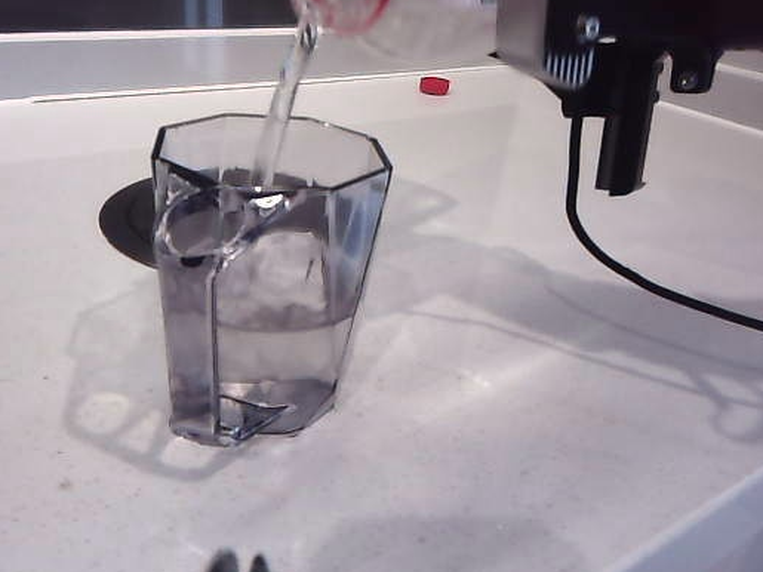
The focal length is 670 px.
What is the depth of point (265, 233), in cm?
18.8
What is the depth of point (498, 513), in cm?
22.9
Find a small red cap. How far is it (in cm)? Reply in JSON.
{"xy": [431, 85], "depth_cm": 73.9}
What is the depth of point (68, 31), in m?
0.637
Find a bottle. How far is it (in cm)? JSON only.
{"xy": [411, 5], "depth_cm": 22.9}
